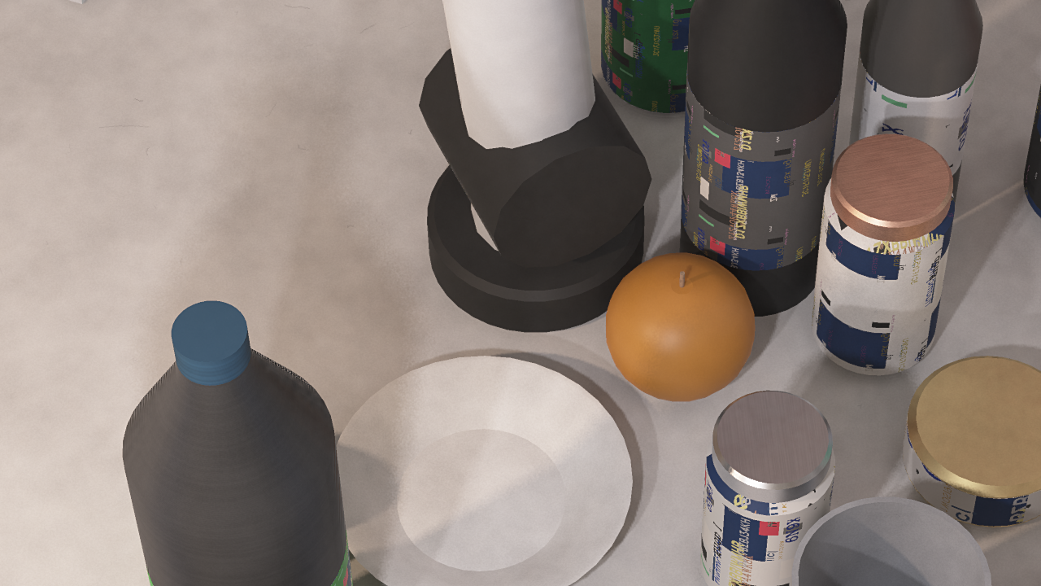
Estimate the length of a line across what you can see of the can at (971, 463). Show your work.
Physical size ≈ 8.5 cm
Endpoints: (971, 357), (971, 523)
Size in pixels = 523 − 357 = 166 px
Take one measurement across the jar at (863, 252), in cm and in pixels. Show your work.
Physical size ≈ 6.2 cm
Endpoints: (819, 248), (945, 261)
Size in pixels = √((945 − 819)² + (261 − 248)²) = 127 px
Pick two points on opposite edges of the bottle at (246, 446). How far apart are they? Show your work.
Physical size ≈ 8.7 cm
Endpoints: (123, 462), (334, 436)
Size in pixels = √((334 − 123)² + (462 − 436)²) = 213 px
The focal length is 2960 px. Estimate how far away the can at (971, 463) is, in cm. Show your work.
Depth = focal length × physical size ÷ size in pixels = 2960 × 8.5 ÷ 166 = 151.6 cm
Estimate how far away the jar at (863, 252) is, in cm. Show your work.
Depth = focal length × physical size ÷ size in pixels = 2960 × 6.2 ÷ 127 = 144.5 cm
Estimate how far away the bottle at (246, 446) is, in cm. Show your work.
Depth = focal length × physical size ÷ size in pixels = 2960 × 8.7 ÷ 213 = 120.9 cm
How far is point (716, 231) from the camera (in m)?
1.503
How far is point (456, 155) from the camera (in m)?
1.491
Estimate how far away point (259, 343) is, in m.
1.545
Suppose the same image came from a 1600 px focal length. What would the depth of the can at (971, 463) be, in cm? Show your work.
Depth = focal length × physical size ÷ size in pixels = 1600 × 8.5 ÷ 166 = 81.9 cm
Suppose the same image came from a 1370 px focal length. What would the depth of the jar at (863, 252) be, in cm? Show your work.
Depth = focal length × physical size ÷ size in pixels = 1370 × 6.2 ÷ 127 = 66.9 cm
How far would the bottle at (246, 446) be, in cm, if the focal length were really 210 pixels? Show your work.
Depth = focal length × physical size ÷ size in pixels = 210 × 8.7 ÷ 213 = 8.6 cm
